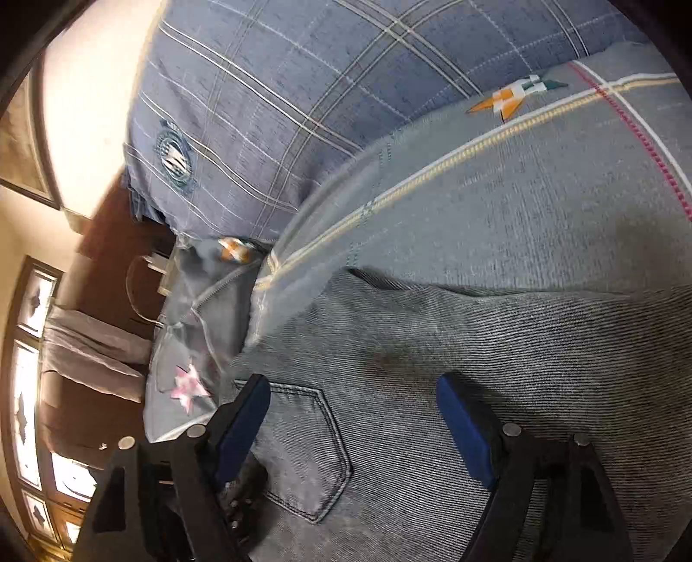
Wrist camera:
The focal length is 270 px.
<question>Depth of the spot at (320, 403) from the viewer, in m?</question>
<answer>Approximately 0.144 m.</answer>
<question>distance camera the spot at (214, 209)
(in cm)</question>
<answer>39.3 cm from the camera.</answer>
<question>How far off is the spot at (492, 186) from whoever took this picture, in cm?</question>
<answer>That's 12.6 cm.</answer>
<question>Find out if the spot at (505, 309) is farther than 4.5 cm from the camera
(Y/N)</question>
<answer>Y</answer>
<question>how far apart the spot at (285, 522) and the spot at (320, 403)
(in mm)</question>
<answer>I'd say 104 mm.</answer>
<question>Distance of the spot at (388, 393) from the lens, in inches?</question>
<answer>I'd estimate 4.6 in.</answer>
